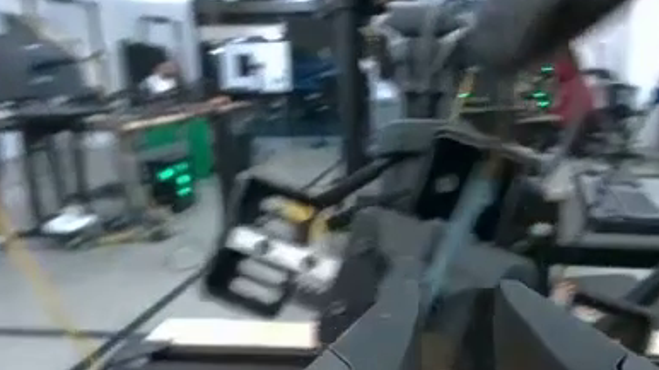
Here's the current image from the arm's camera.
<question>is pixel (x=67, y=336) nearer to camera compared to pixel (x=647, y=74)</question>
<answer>yes</answer>
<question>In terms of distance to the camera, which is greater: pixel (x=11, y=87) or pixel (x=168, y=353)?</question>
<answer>pixel (x=11, y=87)</answer>
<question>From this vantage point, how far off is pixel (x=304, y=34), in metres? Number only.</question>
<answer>5.67</answer>
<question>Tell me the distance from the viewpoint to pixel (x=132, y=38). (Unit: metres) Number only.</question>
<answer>5.51</answer>
